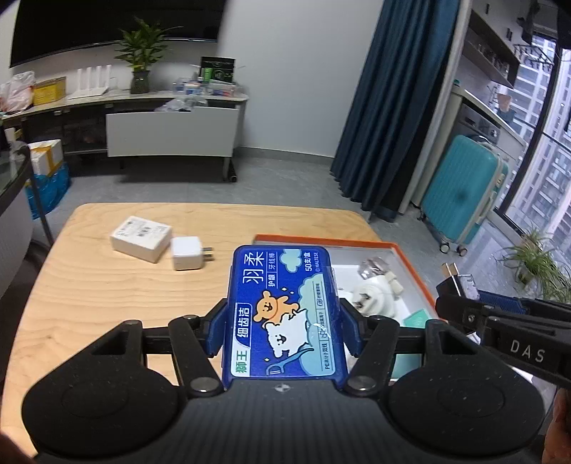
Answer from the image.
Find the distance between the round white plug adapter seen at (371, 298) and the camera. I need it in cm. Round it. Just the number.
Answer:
27
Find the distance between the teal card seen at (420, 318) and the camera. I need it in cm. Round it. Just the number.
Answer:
26
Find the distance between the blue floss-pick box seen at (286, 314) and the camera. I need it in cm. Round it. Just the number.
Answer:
13
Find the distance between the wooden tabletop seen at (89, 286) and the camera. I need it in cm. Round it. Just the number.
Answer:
26
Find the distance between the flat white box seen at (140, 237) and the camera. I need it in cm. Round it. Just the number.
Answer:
32
